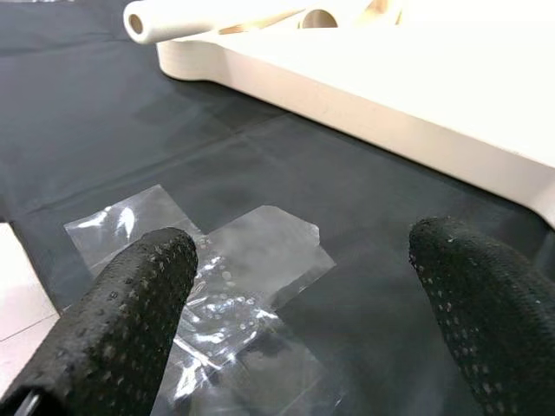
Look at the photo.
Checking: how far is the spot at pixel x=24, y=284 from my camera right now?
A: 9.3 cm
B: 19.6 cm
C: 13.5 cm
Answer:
C
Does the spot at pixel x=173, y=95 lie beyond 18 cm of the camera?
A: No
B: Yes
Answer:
B
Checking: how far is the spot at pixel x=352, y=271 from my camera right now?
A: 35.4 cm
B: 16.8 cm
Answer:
B
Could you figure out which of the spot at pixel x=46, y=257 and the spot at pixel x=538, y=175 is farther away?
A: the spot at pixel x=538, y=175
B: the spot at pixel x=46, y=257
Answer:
A
